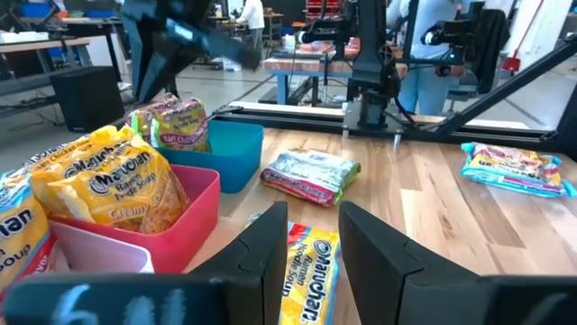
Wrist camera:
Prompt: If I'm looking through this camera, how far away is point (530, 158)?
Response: 469 mm

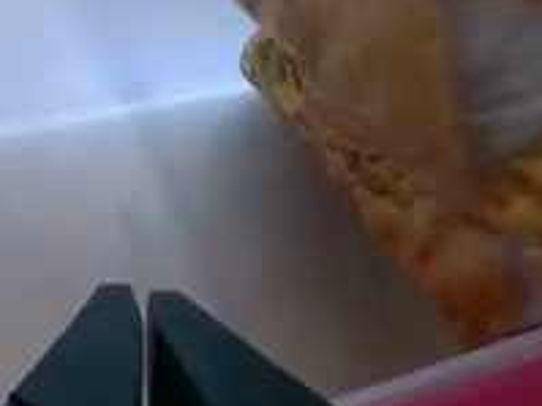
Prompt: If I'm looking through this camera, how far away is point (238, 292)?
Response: 206 mm

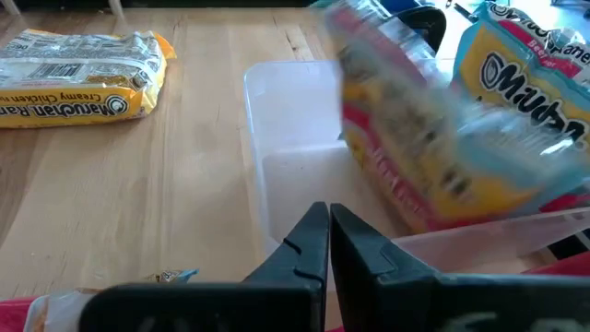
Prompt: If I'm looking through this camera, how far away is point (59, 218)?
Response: 176 mm

